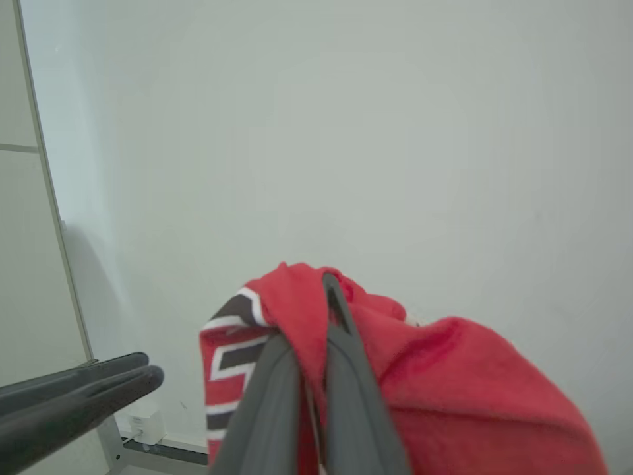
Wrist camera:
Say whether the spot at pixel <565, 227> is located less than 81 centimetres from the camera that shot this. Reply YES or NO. YES
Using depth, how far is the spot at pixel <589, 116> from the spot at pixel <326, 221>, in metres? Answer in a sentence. The 3D distance between the spot at pixel <589, 116> and the spot at pixel <326, 221> comes to 0.466 metres.
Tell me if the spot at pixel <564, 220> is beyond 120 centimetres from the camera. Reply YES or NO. NO
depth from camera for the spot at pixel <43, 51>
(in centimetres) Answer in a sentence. The spot at pixel <43, 51> lies at roughly 96.0 centimetres from the camera.
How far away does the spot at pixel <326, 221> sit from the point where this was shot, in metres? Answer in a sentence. The camera sees the spot at pixel <326, 221> at a depth of 0.680 metres.
